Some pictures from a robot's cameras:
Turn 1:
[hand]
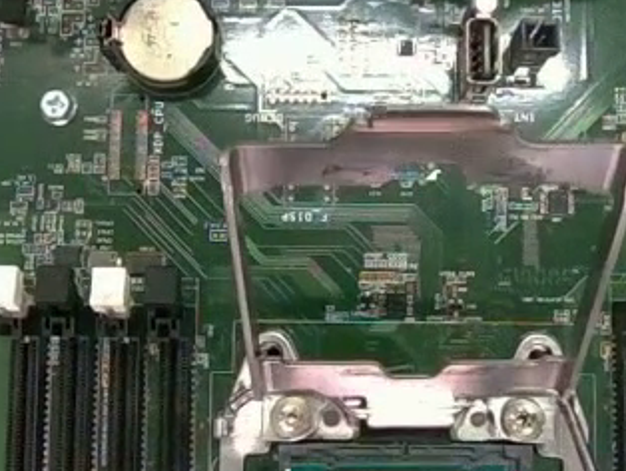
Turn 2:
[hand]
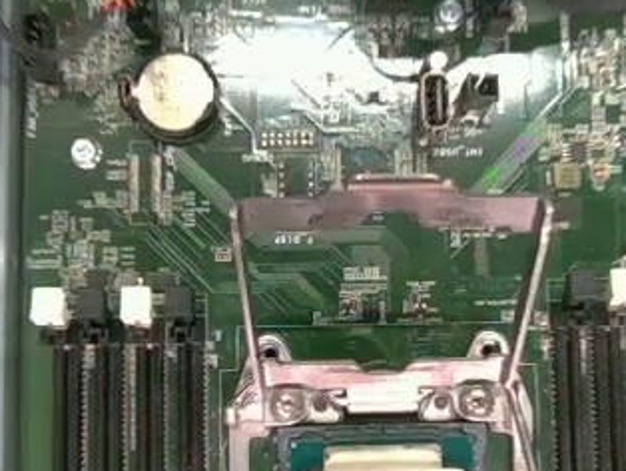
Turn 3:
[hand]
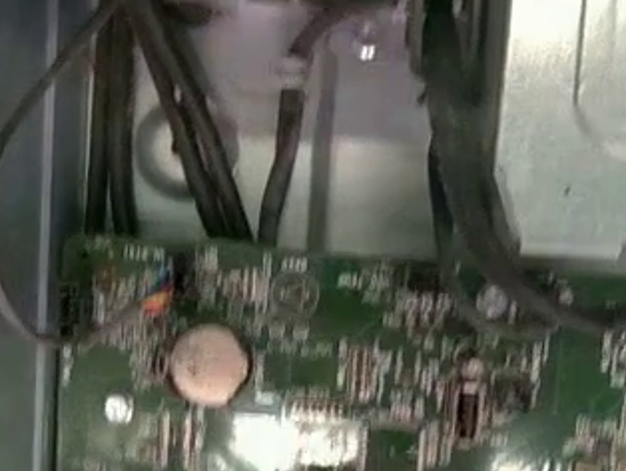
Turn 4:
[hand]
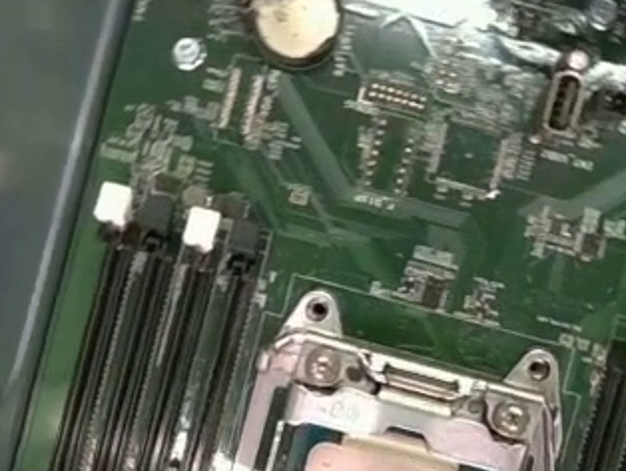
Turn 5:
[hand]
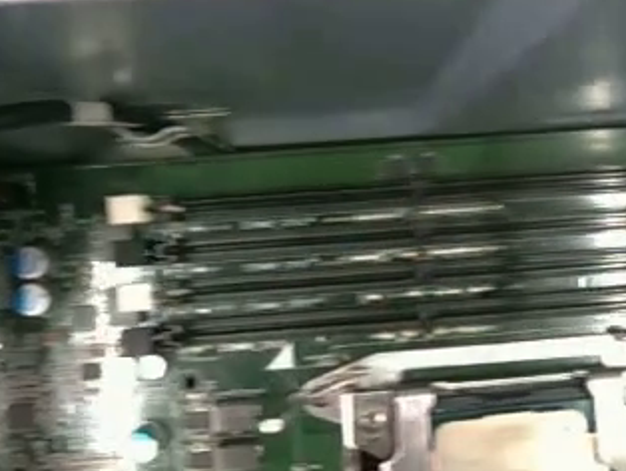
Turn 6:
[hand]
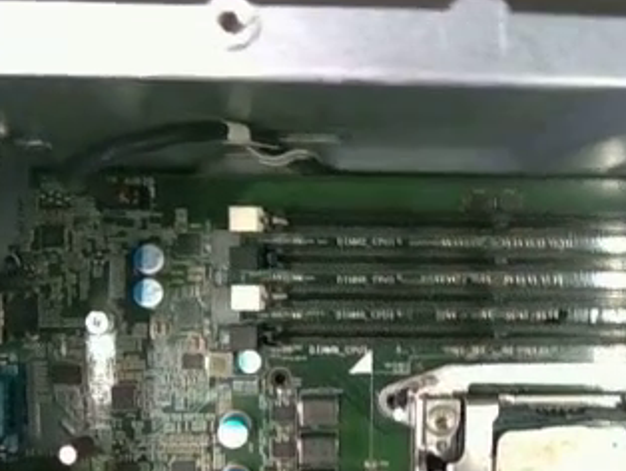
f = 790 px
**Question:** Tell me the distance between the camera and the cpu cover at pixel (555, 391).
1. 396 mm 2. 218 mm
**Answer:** 2

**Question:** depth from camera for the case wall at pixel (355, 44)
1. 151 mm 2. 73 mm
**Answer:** 2

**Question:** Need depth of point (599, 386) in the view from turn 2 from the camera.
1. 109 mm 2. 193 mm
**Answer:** 2

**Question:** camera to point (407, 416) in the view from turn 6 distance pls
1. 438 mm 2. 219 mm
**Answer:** 2

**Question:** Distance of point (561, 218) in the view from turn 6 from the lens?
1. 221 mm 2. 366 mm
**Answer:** 1

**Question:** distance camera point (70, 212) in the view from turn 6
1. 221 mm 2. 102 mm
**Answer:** 1

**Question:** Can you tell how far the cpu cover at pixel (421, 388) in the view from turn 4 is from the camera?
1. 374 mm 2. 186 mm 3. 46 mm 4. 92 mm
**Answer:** 2

